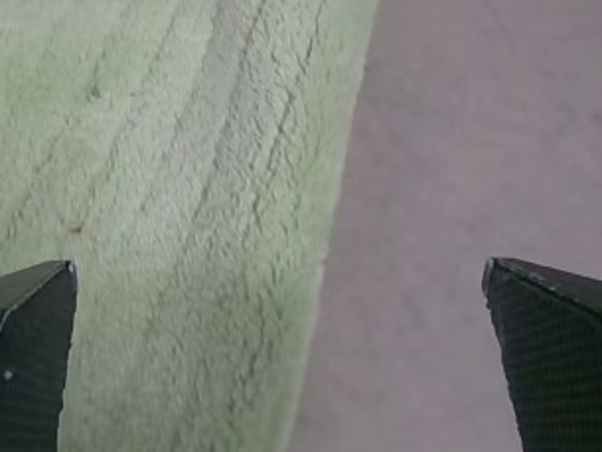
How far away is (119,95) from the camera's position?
0.565ft

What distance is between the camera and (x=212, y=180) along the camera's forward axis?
0.534 feet

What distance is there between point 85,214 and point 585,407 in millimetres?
101

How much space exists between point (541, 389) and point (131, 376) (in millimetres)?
70

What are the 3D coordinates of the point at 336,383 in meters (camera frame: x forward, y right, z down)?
(0.159, 0.007, 0.032)

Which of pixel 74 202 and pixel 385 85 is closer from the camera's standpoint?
pixel 74 202

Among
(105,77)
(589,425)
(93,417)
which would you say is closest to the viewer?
(589,425)

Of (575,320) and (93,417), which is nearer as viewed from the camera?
(575,320)

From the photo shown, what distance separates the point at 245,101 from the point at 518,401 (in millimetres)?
98

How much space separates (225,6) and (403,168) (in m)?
0.060

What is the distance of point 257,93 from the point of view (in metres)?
0.178

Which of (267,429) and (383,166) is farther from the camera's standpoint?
(383,166)

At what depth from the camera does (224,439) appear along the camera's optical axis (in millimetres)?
135

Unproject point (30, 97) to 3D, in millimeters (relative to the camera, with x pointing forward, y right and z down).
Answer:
(167, -60, -29)

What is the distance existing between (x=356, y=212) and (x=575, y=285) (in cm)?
9.5

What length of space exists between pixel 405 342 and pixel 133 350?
0.062 metres

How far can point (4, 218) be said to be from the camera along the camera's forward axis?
147mm

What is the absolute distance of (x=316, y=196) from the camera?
0.172 m

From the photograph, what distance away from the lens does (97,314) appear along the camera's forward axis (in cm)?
13.9

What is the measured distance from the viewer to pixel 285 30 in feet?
0.627

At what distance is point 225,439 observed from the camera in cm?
13.5

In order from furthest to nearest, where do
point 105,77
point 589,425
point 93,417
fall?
point 105,77 → point 93,417 → point 589,425

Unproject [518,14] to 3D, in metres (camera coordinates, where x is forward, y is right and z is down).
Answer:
(0.250, 0.067, -0.066)
